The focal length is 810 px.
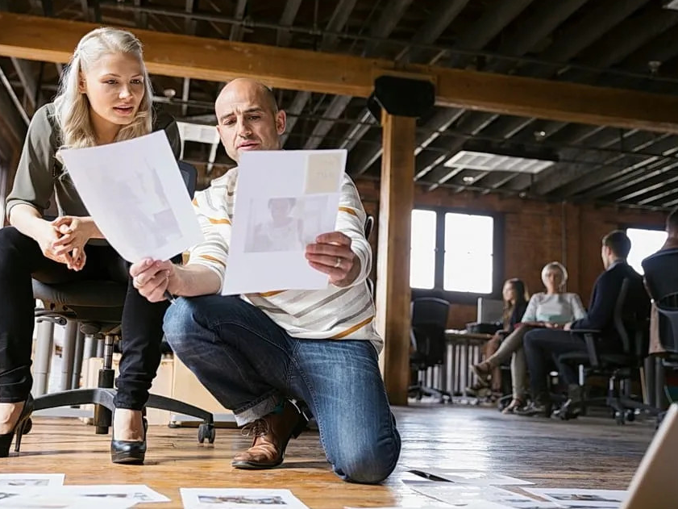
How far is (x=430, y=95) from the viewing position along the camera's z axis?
6.73m

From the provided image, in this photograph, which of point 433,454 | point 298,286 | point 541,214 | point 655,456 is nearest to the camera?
point 655,456

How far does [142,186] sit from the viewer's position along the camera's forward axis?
4.85ft

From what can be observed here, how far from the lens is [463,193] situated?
1204cm

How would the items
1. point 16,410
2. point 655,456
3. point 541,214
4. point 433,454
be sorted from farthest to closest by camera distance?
point 541,214
point 433,454
point 16,410
point 655,456

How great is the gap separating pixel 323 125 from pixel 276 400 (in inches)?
305

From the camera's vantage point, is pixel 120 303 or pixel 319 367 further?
pixel 120 303

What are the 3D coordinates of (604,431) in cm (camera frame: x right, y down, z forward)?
(145, 96, 444)

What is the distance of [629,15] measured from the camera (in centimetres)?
608

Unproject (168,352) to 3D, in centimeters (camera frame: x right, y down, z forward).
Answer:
(-69, 40, 329)

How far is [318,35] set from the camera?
21.8 ft

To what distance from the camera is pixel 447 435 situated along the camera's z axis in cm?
343

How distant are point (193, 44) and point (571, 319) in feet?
12.4

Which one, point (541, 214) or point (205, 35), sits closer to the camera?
point (205, 35)

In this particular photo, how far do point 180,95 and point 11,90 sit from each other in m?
1.76

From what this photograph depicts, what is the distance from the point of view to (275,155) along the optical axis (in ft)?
4.46

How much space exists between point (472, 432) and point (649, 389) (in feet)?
8.10

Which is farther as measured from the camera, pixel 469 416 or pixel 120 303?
pixel 469 416

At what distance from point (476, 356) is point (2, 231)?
9960 mm

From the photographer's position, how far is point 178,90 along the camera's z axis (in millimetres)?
8516

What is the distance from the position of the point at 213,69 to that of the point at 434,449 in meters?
4.48

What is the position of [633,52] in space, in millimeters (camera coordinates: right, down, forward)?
(2538, -1739, 6974)

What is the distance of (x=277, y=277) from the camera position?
150 centimetres
